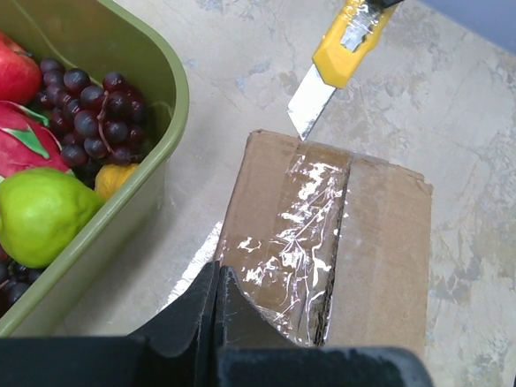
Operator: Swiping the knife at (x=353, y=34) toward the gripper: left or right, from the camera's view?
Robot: left
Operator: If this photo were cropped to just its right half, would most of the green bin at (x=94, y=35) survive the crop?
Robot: no
